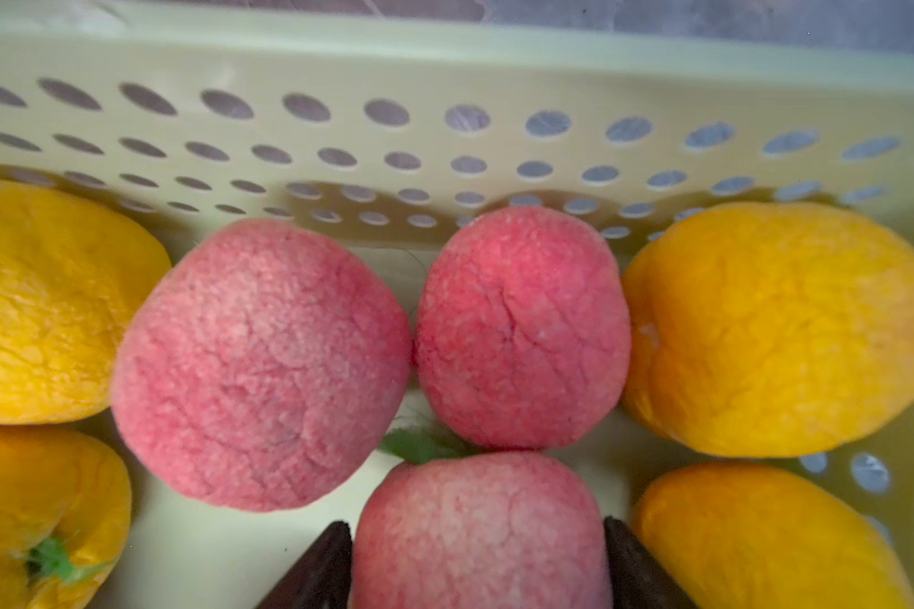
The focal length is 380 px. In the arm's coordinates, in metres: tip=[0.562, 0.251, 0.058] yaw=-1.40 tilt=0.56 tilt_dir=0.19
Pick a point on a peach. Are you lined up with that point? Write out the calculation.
Peach: pixel (482, 583)
Where the gripper would land: (478, 542)
Gap right in the picture ≈ 0.001 m
Gap up in the picture ≈ 0.005 m (as if seen from straight overhead; perspective puts the point's pixel below the landing spot)
Picture right, in the arm's axes = (cos(yaw), sin(yaw)) = (cos(-1.40), sin(-1.40)) = (0.170, -0.985)
Picture up, in the arm's axes = (-sin(yaw), cos(yaw)) = (0.985, 0.170)
Move = gap right × picture right + gap up × picture up = 0.001 × (0.170, -0.985) + 0.005 × (0.985, 0.170) = (0.005, 0.000) m
Target = tip + move = (0.562, 0.251) + (0.005, 0.000) = (0.567, 0.251) m
Length of the move = √(0.005² + 0.000²) = 0.005 m
Lined up (within 0.02 m)? 0.005 < 0.02, so yes
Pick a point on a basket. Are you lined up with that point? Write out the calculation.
Basket: pixel (370, 131)
Where the gripper would land: (478, 542)
Gap right in the picture ≈ -0.023 m
Gap up in the picture ≈ 0.086 m
Picture right, in the arm's axes = (cos(yaw), sin(yaw)) = (cos(-1.40), sin(-1.40)) = (0.170, -0.985)
Picture up, in the arm's axes = (-sin(yaw), cos(yaw)) = (0.985, 0.170)
Move = gap right × picture right + gap up × picture up = -0.023 × (0.170, -0.985) + 0.086 × (0.985, 0.170) = (0.081, 0.037) m
Target = tip + move = (0.562, 0.251) + (0.081, 0.037) = (0.643, 0.288) m
Length of the move = √(0.081² + 0.037²) = 0.089 m
Lined up (within 0.02 m)? 0.089 ≥ 0.02, so no
